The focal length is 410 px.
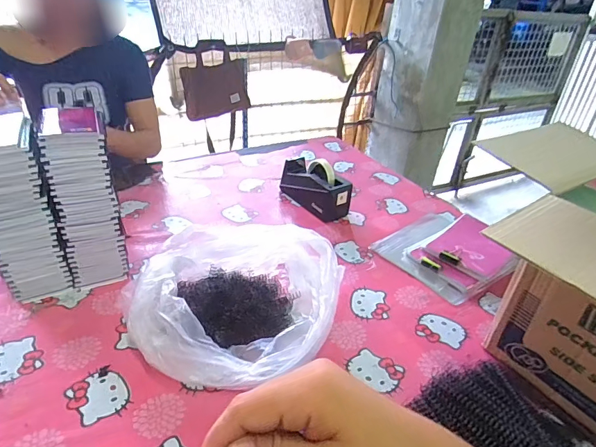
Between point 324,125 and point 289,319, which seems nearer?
point 289,319

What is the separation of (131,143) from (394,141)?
1.473 metres

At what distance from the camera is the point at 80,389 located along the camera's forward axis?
582 mm

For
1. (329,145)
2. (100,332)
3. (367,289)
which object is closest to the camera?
(100,332)

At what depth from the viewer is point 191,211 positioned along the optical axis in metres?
1.005

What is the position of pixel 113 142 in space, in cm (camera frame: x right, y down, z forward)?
(-53.9, -23.6, 120.7)

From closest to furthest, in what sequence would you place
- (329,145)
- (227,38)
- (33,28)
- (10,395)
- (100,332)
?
(10,395) → (100,332) → (33,28) → (329,145) → (227,38)

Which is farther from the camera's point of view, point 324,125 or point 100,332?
point 324,125

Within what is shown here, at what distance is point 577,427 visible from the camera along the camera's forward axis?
0.596 metres

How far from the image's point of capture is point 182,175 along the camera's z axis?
1.169 metres

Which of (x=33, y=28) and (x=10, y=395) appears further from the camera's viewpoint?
(x=33, y=28)

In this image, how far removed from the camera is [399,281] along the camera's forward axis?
0.843 meters

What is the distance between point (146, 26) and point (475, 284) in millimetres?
1549

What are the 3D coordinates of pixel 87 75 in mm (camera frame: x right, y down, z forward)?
(-576, -405, 1128)

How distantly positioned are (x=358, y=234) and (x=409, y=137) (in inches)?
55.36

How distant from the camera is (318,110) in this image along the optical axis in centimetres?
219.3

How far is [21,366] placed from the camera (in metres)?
0.607

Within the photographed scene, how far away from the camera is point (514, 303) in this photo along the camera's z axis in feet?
2.086

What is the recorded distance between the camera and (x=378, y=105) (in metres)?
2.328

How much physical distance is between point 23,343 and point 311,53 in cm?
171.2

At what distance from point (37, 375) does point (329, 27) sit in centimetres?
193.6

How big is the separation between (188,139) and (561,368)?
5.404ft

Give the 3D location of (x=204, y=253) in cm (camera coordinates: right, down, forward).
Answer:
(-17.5, 5.6, 77.2)
